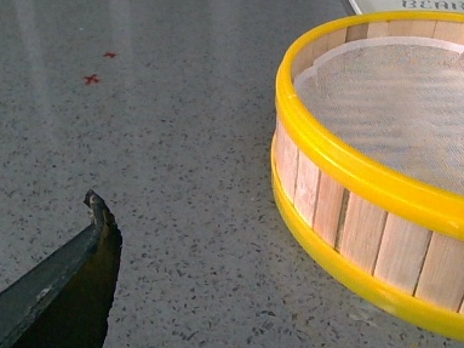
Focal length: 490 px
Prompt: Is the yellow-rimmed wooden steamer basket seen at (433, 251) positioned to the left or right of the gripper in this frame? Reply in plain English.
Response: In the photo, the yellow-rimmed wooden steamer basket seen at (433, 251) is found to the right of the gripper.

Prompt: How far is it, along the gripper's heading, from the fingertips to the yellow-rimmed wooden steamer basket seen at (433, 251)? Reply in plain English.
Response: The fingertips would come level with the yellow-rimmed wooden steamer basket seen at (433, 251) after a forward move of 59 millimetres.

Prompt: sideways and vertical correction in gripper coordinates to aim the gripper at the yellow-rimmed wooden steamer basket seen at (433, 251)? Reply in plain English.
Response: Aligning the claw with the yellow-rimmed wooden steamer basket seen at (433, 251) in gripper coordinates takes 52 millimetres to the right and 63 millimetres down.

